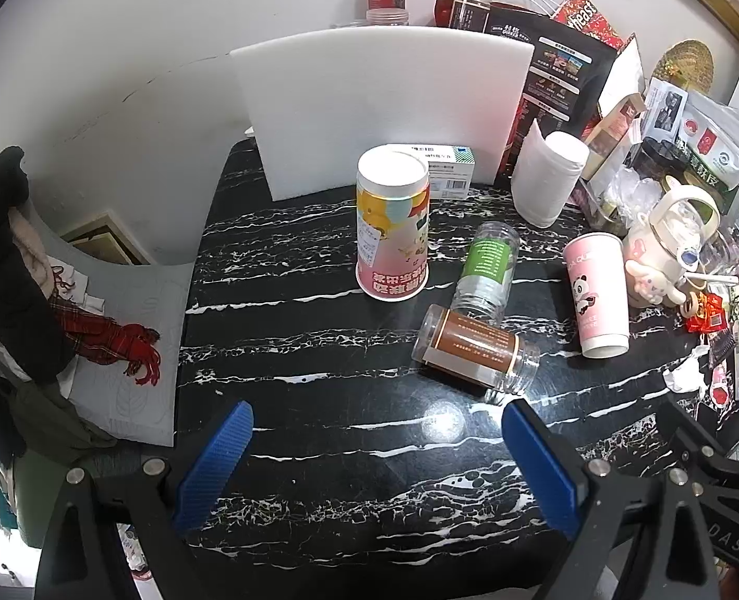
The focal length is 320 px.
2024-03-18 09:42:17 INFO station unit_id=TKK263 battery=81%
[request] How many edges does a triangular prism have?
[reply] A triangular prism has nine edges.
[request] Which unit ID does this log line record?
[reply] The log line records the unit ID TKK263.
[request] So which is further, the spot at pixel 121,317 or the balloon-print paper cup @ 392,232?
[reply] the spot at pixel 121,317
[request] Okay, the pink panda cup @ 595,294 versus the spot at pixel 527,411: which one's closer to the camera?
[reply] the spot at pixel 527,411
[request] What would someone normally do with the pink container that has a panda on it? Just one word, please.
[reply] Drinking
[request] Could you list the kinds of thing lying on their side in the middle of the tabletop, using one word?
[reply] Jars
[request] the depth at the white foam board @ 379,107? A rough figure will do.
[reply] 36 cm
[request] Please estimate how far the black marble table @ 332,440 lies from the white foam board @ 379,107. A rough figure will do.
[reply] 40 cm
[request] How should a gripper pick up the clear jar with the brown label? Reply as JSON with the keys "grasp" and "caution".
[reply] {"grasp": "close gently around the middle of its body, across its width", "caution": "it is lying on its side and could roll, so avoid nudging it"}
